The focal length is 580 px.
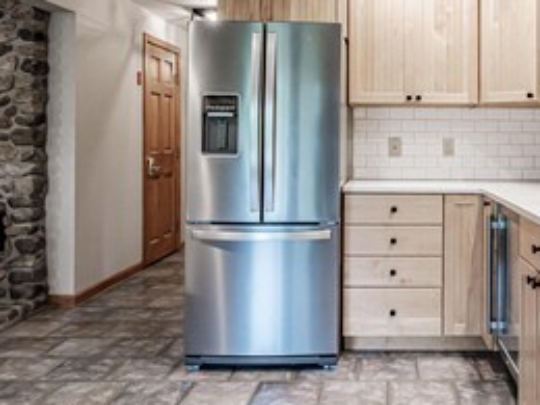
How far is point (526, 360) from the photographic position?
216 cm

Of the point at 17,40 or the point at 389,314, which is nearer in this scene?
the point at 389,314

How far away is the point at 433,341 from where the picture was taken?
3288 mm

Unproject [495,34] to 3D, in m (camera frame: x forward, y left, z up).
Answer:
(3.17, -1.32, 0.99)

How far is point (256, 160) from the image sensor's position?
3105 mm

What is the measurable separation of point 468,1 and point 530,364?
2.17 m

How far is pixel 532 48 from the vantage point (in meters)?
2.94

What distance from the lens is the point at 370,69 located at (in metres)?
3.44

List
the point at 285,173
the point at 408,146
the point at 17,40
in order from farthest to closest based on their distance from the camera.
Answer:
the point at 17,40 → the point at 408,146 → the point at 285,173

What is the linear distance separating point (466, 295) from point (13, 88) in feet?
11.2

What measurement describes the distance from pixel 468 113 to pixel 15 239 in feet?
10.7

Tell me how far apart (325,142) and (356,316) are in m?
0.99

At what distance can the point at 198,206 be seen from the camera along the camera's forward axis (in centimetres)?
324

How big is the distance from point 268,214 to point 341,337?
0.84 m

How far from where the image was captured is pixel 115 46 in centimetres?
521

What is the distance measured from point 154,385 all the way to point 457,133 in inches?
87.4

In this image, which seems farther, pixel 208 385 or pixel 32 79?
pixel 32 79

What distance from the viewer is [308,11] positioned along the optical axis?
352cm

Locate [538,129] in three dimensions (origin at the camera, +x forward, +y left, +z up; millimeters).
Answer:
(3476, -1736, 464)

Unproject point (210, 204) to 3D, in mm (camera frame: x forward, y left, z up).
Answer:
(3210, 272, 2)

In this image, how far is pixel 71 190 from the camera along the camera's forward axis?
4664mm

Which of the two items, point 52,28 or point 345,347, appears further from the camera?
point 52,28

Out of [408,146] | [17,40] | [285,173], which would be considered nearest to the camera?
[285,173]
